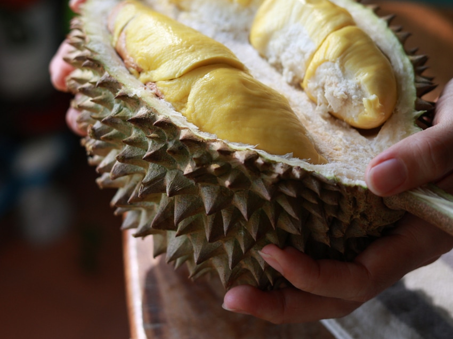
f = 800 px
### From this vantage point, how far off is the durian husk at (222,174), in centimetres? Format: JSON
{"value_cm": 44.4}

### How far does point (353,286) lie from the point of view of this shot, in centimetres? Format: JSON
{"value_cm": 45.8}

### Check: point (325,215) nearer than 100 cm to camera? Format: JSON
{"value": true}

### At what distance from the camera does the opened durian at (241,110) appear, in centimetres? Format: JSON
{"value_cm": 46.2}

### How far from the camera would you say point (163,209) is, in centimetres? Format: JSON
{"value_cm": 46.8}

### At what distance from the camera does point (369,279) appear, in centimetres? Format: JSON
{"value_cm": 46.2}

